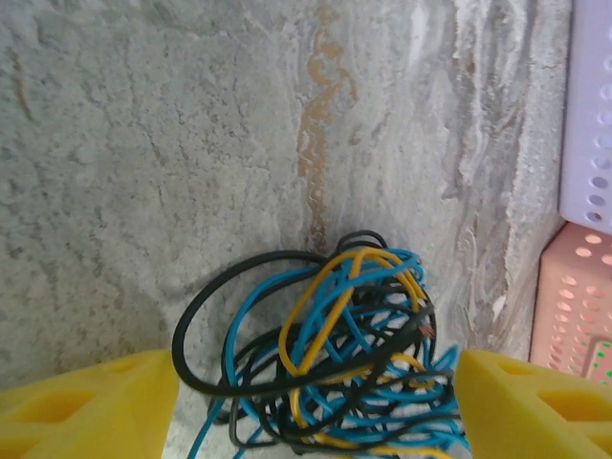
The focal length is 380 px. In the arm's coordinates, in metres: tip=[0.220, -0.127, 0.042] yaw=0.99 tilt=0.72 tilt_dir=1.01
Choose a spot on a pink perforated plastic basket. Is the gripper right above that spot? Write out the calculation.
Pink perforated plastic basket: at (575, 287)
Spot straight below the gripper: (315, 371)
Error right in the picture ≈ 0.233 m
Error up in the picture ≈ -0.073 m (measured in the arm's xy plane; from this camera angle, the point appears above the landing spot)
Picture right, in the arm's axes = (cos(yaw), sin(yaw)) = (cos(0.99), sin(0.99)) = (0.549, 0.836)
Picture up, in the arm's axes = (-sin(yaw), cos(yaw)) = (-0.836, 0.549)
Move = error right × picture right + error up × picture up = 0.233 × (0.549, 0.836) + (-0.073) × (-0.836, 0.549) = (0.189, 0.155) m
New position = tip + move = (0.220, -0.127) + (0.189, 0.155) = (0.409, 0.028) m
Distance to move = √(0.189² + 0.155²) = 0.244 m
Lined up (within 0.02 m)? 0.244 ≥ 0.02, so no
